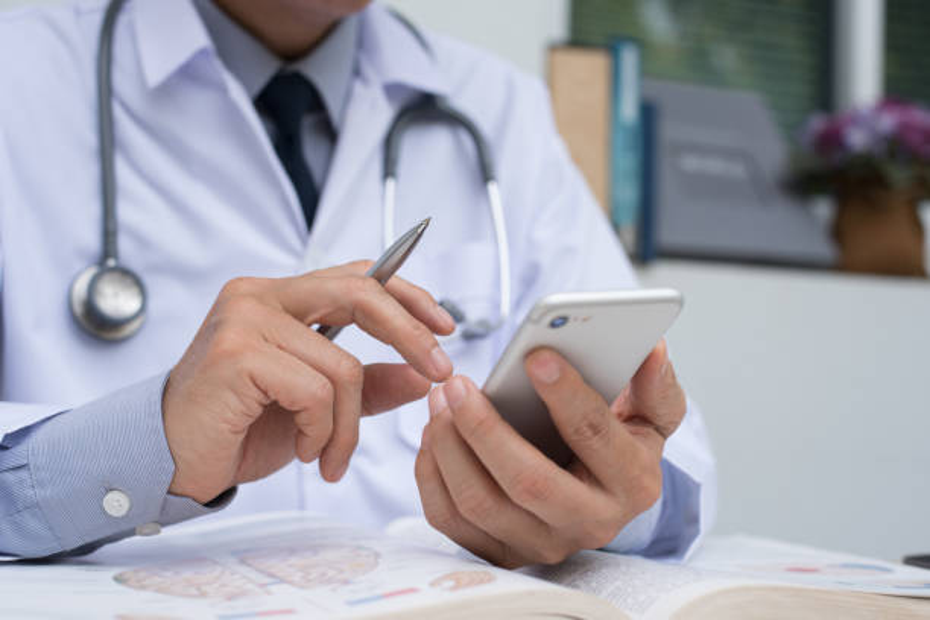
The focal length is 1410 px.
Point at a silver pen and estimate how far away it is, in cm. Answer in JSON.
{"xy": [386, 265], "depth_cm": 73.9}
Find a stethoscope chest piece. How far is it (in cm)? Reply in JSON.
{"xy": [108, 301], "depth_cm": 94.2}
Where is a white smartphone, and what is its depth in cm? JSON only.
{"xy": [582, 345], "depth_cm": 69.4}
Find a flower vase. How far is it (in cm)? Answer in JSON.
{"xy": [880, 231], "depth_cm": 168.9}
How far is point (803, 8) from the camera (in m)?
1.98
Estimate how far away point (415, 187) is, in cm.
107.4
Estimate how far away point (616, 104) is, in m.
1.51
